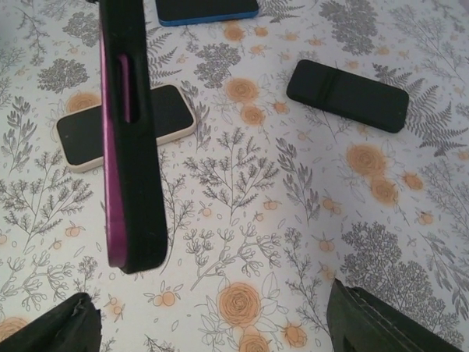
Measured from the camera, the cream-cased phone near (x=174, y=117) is 38.5 centimeters away.
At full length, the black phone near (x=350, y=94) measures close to 14.8 centimeters.
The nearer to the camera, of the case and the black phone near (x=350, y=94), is the case.
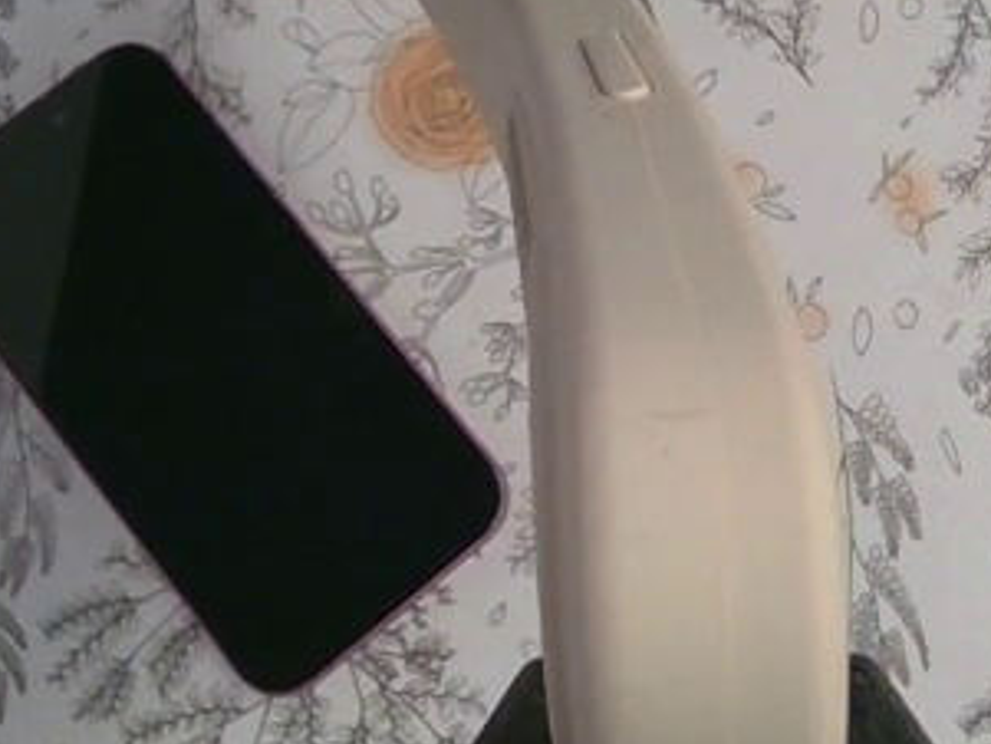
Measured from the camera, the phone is 32.0 centimeters away.
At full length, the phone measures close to 14.6 centimeters.
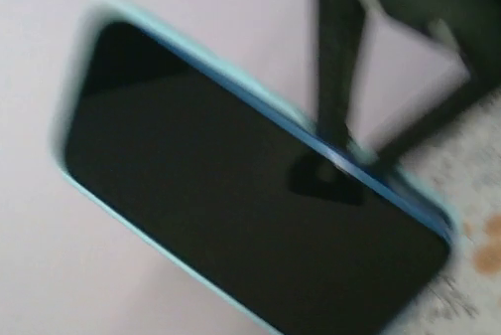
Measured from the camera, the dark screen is 15.1 centimeters away.
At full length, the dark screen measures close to 14.3 centimeters.
